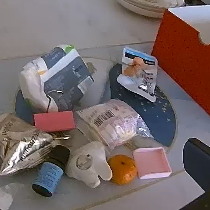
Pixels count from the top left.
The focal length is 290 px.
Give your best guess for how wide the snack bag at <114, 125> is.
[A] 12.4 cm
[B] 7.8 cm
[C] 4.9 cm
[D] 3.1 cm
B

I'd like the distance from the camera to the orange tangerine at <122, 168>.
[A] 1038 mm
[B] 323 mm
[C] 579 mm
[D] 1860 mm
B

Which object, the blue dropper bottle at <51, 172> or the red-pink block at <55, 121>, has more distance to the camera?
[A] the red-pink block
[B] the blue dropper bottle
A

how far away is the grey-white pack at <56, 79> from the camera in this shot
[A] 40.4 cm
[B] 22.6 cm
A

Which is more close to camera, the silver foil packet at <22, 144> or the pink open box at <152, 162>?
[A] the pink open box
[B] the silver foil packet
B

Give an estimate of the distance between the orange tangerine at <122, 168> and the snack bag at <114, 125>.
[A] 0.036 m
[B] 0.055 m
B

